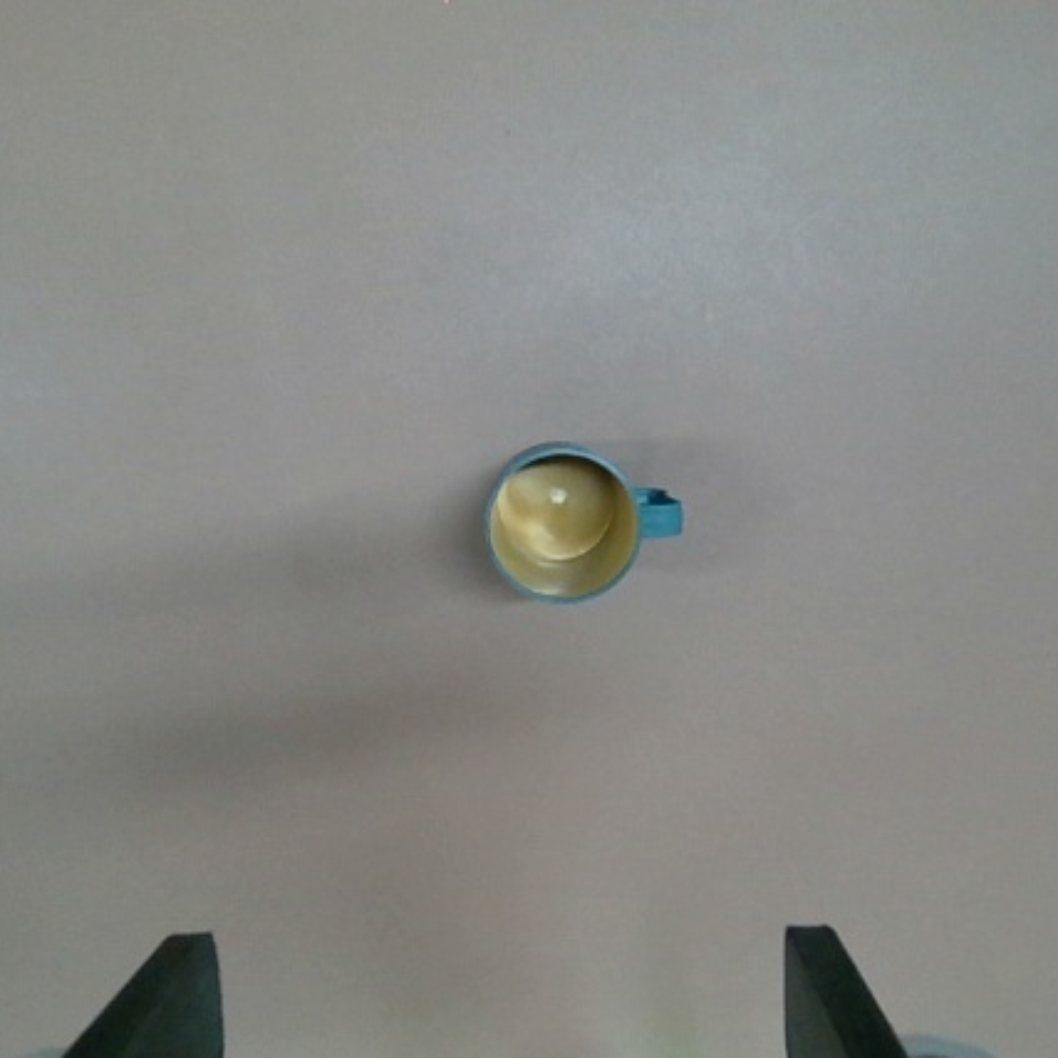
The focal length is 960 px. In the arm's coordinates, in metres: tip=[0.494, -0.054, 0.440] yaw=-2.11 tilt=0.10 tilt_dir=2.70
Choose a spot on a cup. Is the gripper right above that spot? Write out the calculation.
Cup: at (568, 521)
Going straight down, the gripper lands at: (534, 542)
Error right in the picture ≈ 0.021 m
Error up in the picture ≈ 0.012 m
Picture right, in the arm's axes = (cos(yaw), sin(yaw)) = (cos(-2.11), sin(-2.11)) = (-0.513, -0.858)
Picture up, in the arm's axes = (-sin(yaw), cos(yaw)) = (0.858, -0.513)
Move = error right × picture right + error up × picture up = 0.021 × (-0.513, -0.858) + 0.012 × (0.858, -0.513) = (0.000, -0.024) m
Goal = tip + move = (0.494, -0.054) + (0.000, -0.024) = (0.494, -0.078) m
Distance to move = √(0.000² + (-0.024)²) = 0.024 m
Lined up (within 0.02 m)? 0.024 ≥ 0.02, so no
